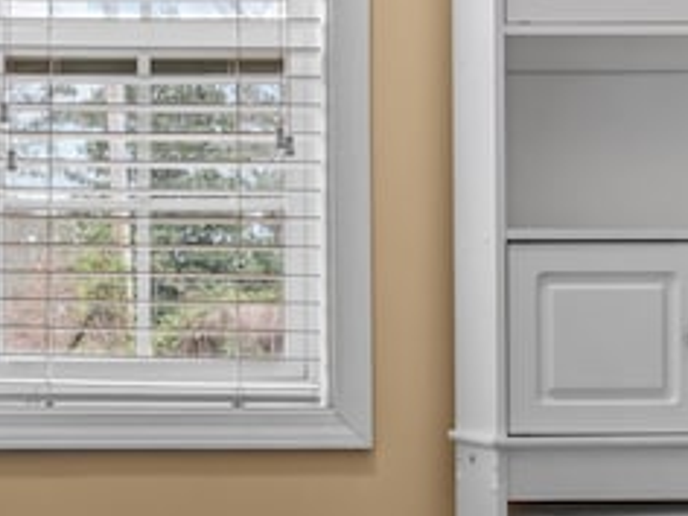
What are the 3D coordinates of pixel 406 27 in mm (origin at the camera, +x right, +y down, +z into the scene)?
(86, -336, 2011)

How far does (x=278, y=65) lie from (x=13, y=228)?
0.47 meters

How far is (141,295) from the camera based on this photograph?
1943 mm

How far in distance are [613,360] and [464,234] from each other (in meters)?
0.28

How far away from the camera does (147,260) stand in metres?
1.94

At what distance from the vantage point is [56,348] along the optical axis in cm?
192

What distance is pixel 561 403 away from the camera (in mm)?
1738

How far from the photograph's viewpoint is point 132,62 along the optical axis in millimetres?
1976

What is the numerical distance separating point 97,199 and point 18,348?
250mm

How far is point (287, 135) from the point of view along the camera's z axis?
1.99 metres

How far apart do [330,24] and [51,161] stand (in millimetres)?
459

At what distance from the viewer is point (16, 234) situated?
1.92m

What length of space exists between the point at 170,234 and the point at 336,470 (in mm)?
428

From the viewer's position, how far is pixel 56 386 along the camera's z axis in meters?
1.90

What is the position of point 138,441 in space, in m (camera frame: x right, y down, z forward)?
(-0.30, 0.27, 1.88)

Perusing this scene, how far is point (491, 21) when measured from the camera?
178cm

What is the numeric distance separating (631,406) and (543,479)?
14 centimetres

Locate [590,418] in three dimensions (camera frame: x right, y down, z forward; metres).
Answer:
(0.31, 0.21, 1.74)
